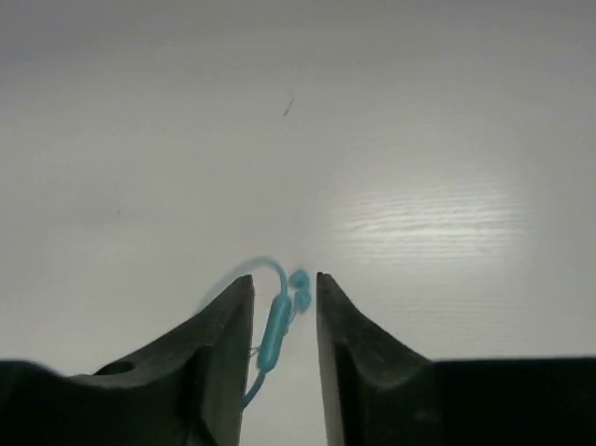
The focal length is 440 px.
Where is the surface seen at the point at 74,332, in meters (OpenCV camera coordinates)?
(-0.204, 0.100, 0.399)

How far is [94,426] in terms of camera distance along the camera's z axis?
0.141ft

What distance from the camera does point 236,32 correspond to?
44.9 centimetres

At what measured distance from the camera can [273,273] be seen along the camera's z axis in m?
0.384

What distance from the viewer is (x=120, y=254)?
410mm

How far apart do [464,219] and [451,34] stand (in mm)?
179

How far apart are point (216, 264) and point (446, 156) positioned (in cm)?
22.4

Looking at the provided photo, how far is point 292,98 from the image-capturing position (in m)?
0.421

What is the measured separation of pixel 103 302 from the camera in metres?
0.401

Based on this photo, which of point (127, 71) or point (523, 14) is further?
point (127, 71)

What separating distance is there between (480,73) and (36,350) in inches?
18.89

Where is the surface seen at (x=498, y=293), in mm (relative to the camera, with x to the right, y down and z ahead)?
(162, 57, 352)

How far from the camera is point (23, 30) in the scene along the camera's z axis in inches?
19.45

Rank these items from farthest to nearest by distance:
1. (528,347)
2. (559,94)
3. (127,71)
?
(127,71) > (559,94) > (528,347)

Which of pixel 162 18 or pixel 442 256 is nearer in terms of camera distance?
pixel 442 256

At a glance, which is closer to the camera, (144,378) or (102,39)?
(144,378)

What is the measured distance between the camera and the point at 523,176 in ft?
1.215

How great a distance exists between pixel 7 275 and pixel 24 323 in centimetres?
5.3

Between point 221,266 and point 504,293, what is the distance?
0.239 metres

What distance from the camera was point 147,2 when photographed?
0.477 m

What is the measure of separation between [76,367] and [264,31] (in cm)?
36.8

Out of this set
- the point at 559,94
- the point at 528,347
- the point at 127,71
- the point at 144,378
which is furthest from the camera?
the point at 127,71

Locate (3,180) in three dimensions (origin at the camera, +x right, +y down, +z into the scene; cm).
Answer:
(-30.3, -4.4, 44.9)
